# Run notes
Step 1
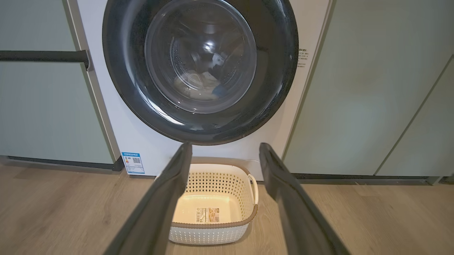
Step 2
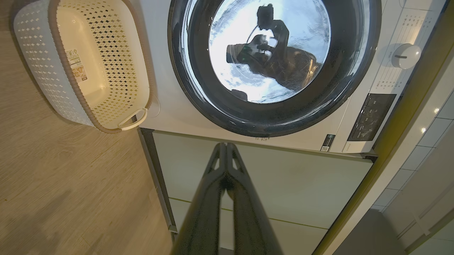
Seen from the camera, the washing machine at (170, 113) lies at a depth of 615 millimeters.
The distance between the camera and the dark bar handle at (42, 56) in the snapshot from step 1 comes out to 457 millimeters.
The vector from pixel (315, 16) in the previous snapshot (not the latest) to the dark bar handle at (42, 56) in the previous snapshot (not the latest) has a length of 735 millimeters.
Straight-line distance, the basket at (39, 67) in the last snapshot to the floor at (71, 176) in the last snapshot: 302 millimeters.
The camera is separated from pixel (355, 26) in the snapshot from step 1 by 423 millimeters.
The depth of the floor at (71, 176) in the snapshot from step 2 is 461 millimeters.
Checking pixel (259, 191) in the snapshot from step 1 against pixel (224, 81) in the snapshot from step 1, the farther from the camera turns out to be pixel (259, 191) in the snapshot from step 1.
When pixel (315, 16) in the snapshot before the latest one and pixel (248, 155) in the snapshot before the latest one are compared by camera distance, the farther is pixel (248, 155) in the snapshot before the latest one.
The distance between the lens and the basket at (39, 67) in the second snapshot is 316 millimeters.
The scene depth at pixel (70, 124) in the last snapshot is 446 millimeters.
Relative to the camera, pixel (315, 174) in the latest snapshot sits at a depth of 613 millimeters.
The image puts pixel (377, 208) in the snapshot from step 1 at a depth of 677 millimeters.
